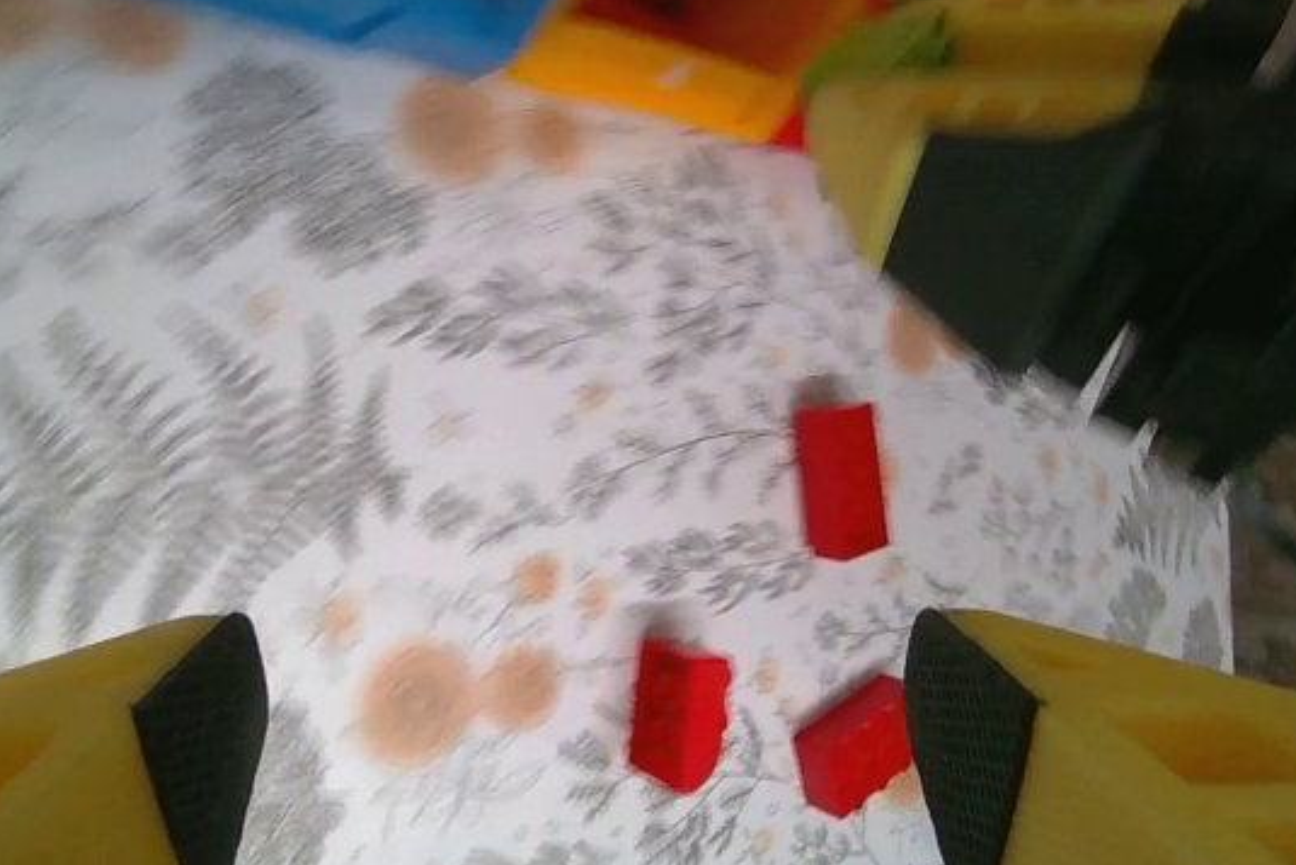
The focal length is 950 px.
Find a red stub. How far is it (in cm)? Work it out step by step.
Location: (856, 747)
Opposite edges: (831, 708), (885, 786)
Span in pixels = √((885 - 831)² + (786 - 708)²) = 95 px
Real span ≈ 3.8 cm
Depth = focal length · real span / span in pixels = 950 · 3.8 / 95 = 38.0 cm
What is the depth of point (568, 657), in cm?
34.4
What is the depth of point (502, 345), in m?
0.338
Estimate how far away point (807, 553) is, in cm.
41.4
